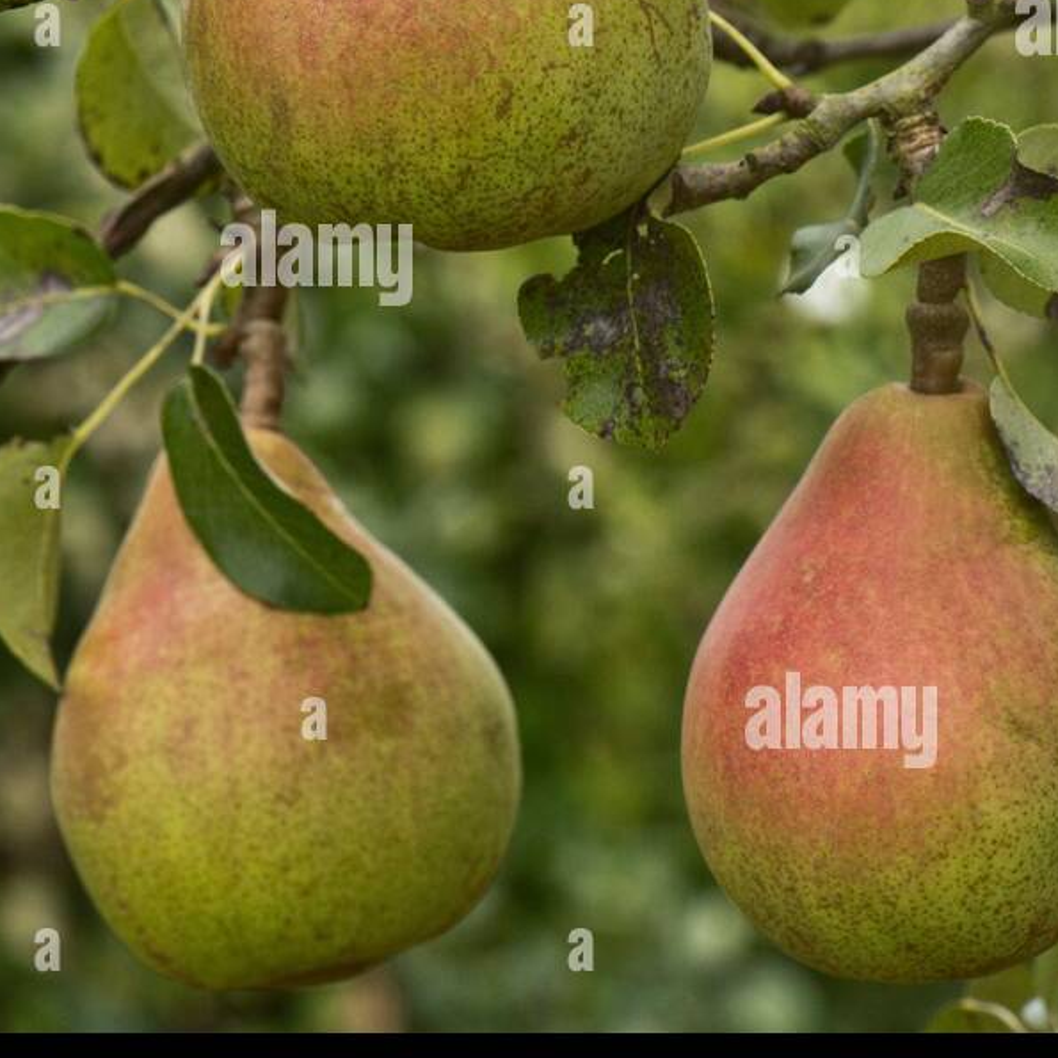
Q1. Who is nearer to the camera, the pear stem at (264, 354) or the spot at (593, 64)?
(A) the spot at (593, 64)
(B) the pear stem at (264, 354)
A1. (A)

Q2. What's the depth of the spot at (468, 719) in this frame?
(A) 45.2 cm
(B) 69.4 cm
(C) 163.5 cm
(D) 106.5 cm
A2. (B)

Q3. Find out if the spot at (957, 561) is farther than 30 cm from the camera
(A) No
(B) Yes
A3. (B)

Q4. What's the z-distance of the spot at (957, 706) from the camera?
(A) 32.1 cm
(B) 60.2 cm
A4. (B)

